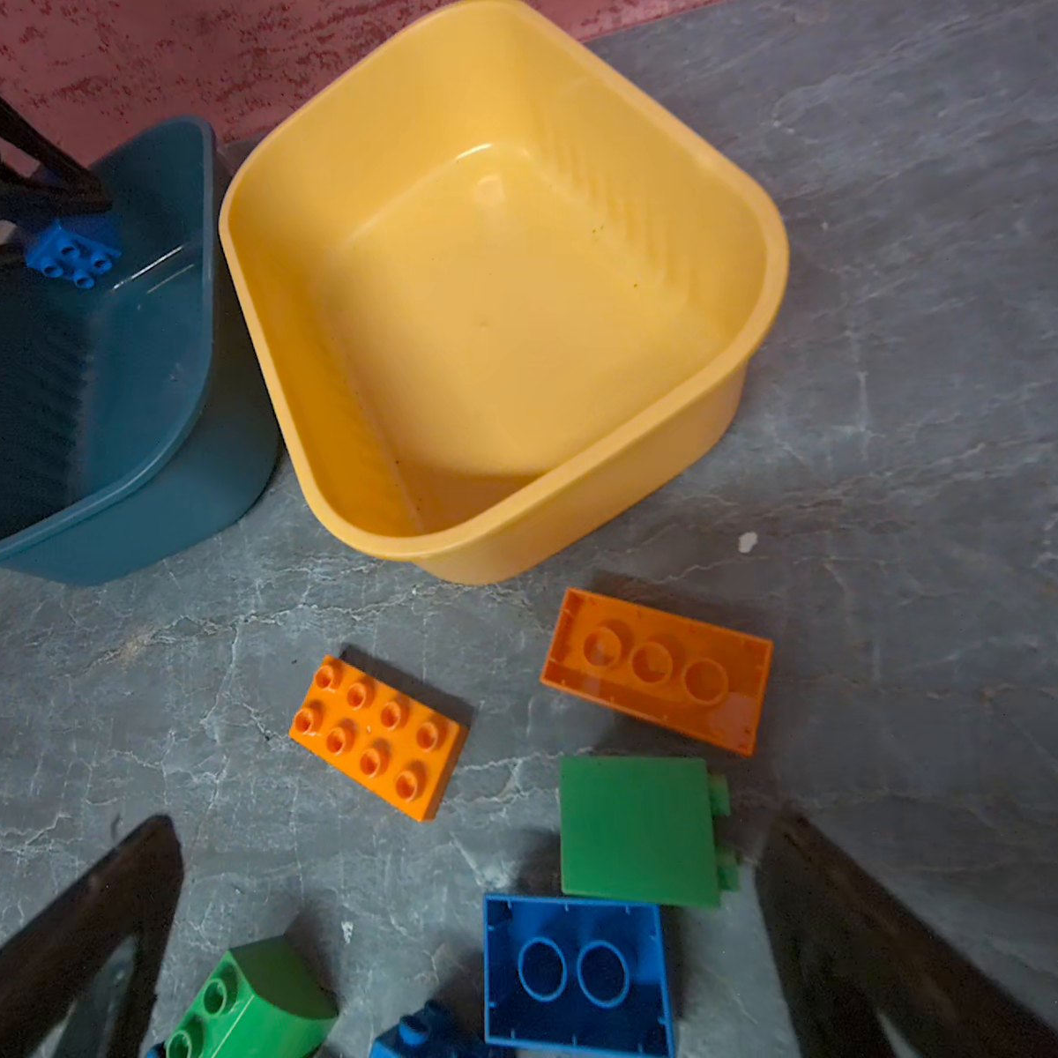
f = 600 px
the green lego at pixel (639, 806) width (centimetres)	3.8
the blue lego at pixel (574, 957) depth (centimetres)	16.0
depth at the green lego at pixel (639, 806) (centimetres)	15.6
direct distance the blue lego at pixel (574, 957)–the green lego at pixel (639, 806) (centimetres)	4.3
